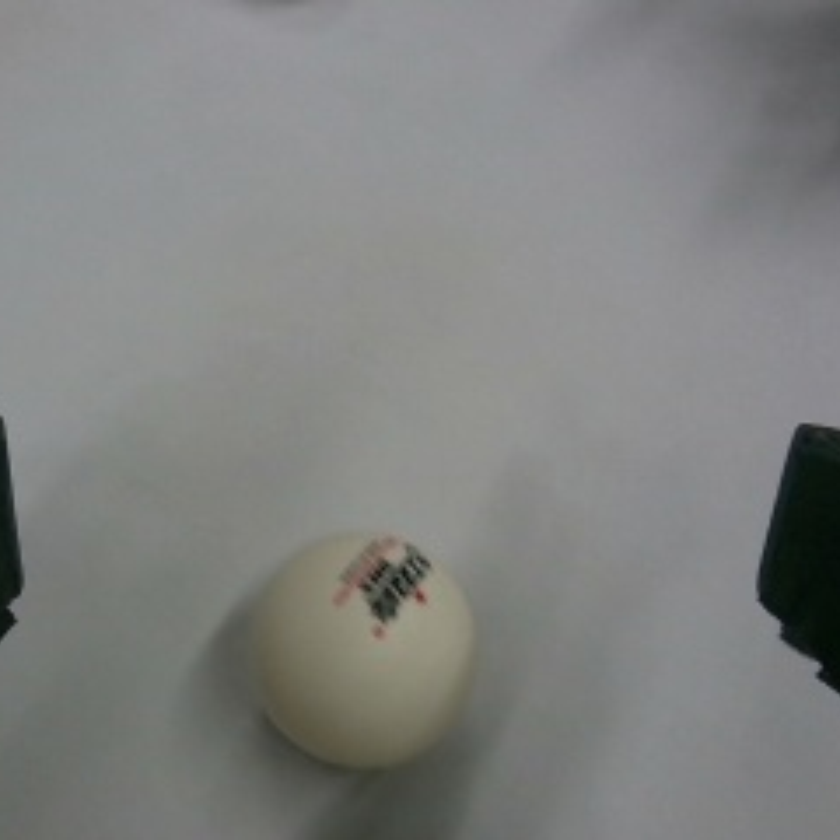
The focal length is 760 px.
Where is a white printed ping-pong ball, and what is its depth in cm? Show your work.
Pixel: (362, 610)
Endpoints: (365, 537), (365, 768)
Size in pixels = 768 − 537 = 231 px
Real size ≈ 3.8 cm
Distance = focal length × real size / size in pixels = 760 × 3.8 / 231 = 12.5 cm
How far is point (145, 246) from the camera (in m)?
0.209
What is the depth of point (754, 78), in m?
0.261
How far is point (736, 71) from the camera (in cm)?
26.3
